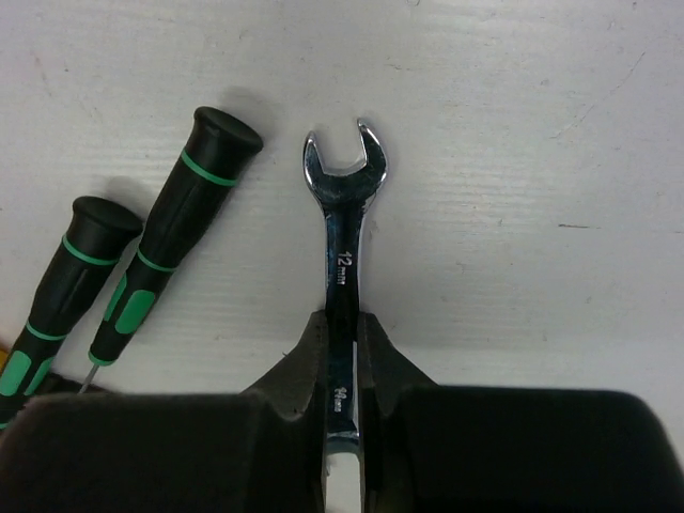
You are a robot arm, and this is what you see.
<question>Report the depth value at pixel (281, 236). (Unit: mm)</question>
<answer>136</answer>
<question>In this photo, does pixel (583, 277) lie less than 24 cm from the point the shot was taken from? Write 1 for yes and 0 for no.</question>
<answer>1</answer>
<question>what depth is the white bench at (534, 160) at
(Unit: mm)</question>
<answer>122</answer>
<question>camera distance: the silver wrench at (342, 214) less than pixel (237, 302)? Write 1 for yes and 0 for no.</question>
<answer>1</answer>
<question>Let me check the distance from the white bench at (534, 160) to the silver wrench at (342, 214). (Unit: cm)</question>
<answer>5.9</answer>
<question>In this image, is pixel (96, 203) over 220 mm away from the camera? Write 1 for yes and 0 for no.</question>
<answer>0</answer>
